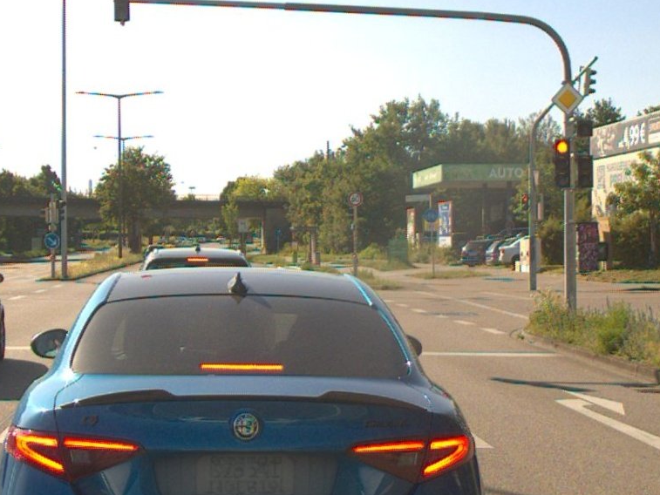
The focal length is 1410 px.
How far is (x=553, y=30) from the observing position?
82.5 ft

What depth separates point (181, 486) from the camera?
4.44 meters

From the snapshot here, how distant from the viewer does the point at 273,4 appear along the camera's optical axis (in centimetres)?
2468

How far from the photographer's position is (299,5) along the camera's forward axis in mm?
24711

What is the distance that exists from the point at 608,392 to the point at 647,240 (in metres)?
40.8

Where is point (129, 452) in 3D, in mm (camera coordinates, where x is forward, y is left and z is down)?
(4593, 658, 644)

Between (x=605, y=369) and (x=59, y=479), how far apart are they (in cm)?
1489

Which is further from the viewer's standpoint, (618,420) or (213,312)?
(618,420)

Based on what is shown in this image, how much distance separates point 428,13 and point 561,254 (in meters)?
39.7

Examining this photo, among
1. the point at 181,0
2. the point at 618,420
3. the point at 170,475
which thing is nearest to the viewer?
the point at 170,475

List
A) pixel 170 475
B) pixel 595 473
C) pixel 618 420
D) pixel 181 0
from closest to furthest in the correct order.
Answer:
pixel 170 475 → pixel 595 473 → pixel 618 420 → pixel 181 0

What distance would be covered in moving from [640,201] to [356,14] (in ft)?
103

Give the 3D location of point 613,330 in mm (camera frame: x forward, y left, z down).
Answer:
(20086, -3974, 1111)

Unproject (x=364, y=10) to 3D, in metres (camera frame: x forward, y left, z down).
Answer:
(24.86, -0.59, -3.99)

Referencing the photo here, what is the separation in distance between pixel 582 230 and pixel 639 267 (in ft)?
10.1

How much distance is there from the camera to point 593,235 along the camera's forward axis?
56623 millimetres

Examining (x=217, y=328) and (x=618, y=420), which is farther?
(x=618, y=420)

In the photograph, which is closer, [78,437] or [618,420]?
[78,437]

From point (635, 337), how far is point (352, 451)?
16.1 meters

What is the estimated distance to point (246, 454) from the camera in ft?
15.0

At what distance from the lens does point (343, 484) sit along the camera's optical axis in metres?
4.60

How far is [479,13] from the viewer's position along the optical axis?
25042 millimetres

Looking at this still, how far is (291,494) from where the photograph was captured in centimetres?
462
